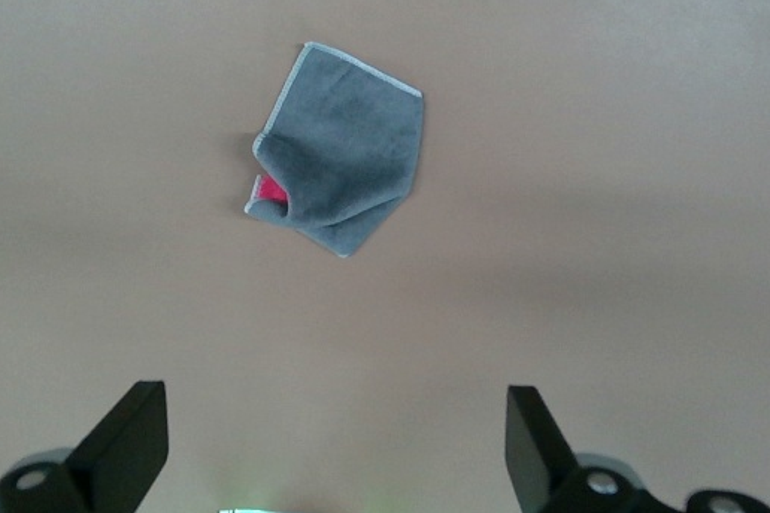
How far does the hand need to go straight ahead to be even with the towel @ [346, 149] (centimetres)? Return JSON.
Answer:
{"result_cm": 41.7}
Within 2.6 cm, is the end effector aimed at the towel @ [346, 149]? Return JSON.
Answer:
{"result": false}
